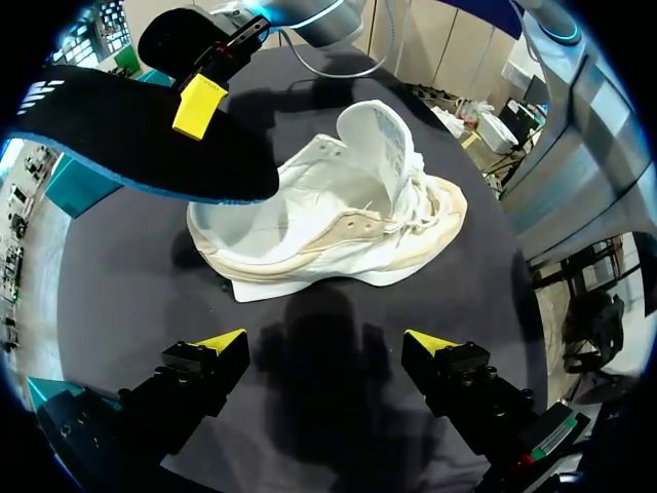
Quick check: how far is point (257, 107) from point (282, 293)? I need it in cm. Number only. 38.0
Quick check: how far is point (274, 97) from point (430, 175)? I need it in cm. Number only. 35.8
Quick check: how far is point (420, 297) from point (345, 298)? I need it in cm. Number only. 8.6
